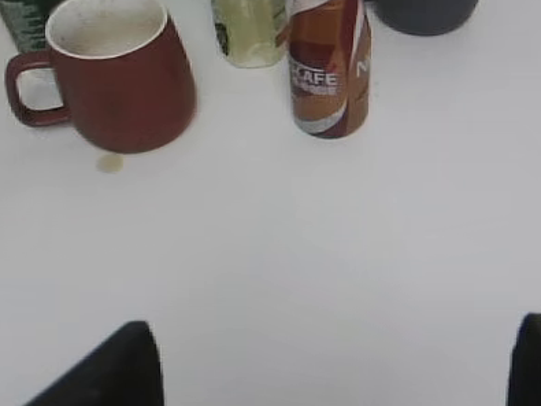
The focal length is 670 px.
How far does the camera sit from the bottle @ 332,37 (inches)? 16.2in
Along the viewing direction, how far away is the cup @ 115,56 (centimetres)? 40.6cm
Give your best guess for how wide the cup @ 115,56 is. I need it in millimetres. 122mm
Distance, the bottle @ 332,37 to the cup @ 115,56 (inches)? 5.1in
